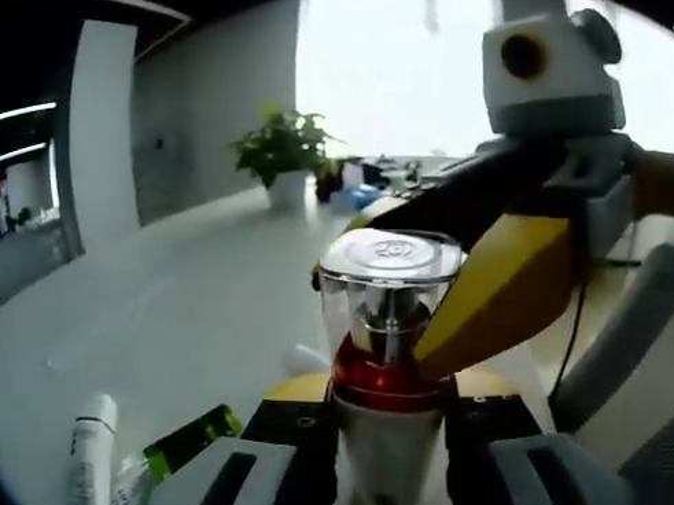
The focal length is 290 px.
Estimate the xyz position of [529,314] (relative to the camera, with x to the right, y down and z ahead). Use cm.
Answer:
(4.5, 1.5, 5.7)

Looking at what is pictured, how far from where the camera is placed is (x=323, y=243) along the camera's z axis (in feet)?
2.008

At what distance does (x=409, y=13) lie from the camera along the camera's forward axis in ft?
5.655

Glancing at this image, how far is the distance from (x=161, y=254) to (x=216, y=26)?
2.692 metres

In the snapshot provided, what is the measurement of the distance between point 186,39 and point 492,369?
11.180 feet

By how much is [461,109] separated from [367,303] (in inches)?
91.43

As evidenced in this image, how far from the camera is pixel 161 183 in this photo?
2565 mm

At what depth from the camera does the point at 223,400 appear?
0.742ft

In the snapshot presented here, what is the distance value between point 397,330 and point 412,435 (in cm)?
4.1

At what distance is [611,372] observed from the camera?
0.129 metres

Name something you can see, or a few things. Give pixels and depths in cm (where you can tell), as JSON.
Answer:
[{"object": "white bench", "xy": [175, 323], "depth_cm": 34.7}, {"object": "white tube", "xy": [92, 467]}, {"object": "green packet", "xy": [179, 443], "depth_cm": 17.3}]

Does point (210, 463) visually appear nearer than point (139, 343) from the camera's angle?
Yes

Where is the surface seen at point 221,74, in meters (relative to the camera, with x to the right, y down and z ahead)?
(-1.122, -1.598, 2.172)

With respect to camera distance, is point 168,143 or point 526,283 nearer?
point 526,283

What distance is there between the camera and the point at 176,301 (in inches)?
15.93

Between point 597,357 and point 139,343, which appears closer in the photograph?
point 597,357

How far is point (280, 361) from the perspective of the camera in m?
0.275

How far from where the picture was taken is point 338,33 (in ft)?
6.329
